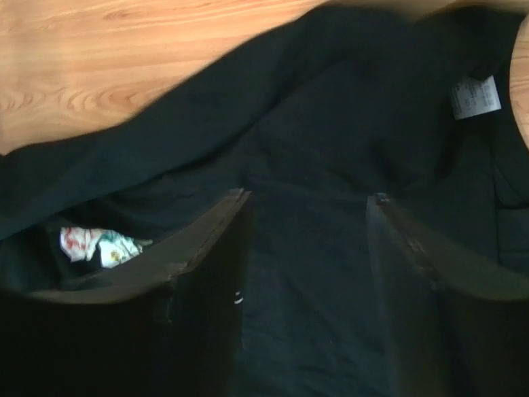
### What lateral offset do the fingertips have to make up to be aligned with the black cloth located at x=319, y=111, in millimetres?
7 mm to the right

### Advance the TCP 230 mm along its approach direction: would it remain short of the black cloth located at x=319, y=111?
no

